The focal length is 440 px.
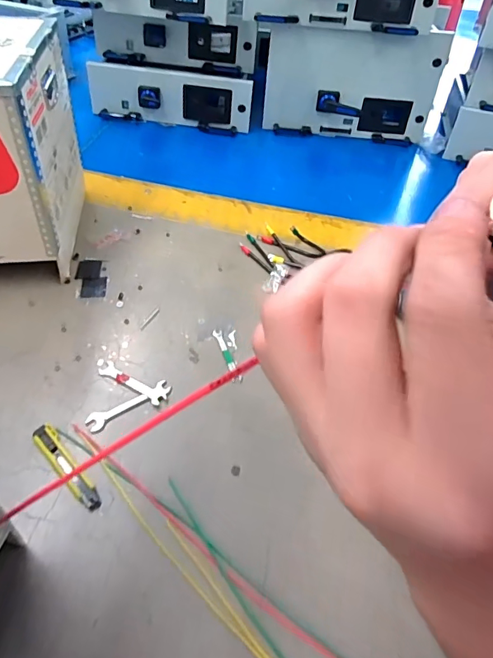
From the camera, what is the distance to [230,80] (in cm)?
129.9

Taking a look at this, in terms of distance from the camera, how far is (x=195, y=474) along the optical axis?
76.8 centimetres

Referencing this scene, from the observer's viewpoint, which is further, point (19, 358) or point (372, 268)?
point (19, 358)

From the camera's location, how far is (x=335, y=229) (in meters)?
1.171

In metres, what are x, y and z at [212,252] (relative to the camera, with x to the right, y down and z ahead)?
(-0.087, -0.199, 1.075)

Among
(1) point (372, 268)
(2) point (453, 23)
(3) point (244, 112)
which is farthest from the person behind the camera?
(2) point (453, 23)

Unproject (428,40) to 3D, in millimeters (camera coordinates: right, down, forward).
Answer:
(576, -897, 1186)

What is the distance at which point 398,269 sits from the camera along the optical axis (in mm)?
129

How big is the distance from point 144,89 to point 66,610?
1.360 meters

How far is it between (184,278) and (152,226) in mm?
210

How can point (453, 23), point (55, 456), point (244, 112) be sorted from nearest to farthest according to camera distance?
point (55, 456) → point (244, 112) → point (453, 23)

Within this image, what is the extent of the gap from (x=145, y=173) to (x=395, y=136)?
2.970 ft

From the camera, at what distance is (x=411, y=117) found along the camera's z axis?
55.85 inches

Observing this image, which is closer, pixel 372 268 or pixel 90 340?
pixel 372 268

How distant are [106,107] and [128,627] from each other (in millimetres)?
1417

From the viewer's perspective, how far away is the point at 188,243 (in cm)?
109.3

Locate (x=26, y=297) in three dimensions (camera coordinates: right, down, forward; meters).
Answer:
(-0.474, -0.079, 0.951)

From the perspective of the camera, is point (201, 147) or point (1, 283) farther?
point (201, 147)

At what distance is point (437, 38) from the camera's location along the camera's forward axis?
1.191m

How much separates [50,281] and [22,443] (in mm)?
363

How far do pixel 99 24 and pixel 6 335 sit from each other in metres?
1.114

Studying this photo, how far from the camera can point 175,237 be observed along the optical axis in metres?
1.101

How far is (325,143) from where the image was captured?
58.71 inches
